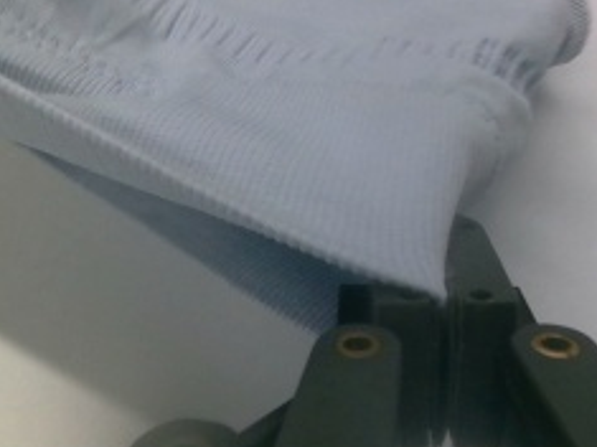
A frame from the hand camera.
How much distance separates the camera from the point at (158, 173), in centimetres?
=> 11.5 centimetres
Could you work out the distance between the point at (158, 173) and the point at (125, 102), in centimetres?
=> 5.9 centimetres
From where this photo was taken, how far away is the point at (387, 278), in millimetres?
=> 87 millimetres
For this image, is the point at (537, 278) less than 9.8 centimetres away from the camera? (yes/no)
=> no
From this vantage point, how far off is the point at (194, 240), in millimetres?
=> 166 millimetres
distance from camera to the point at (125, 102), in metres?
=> 0.165 metres
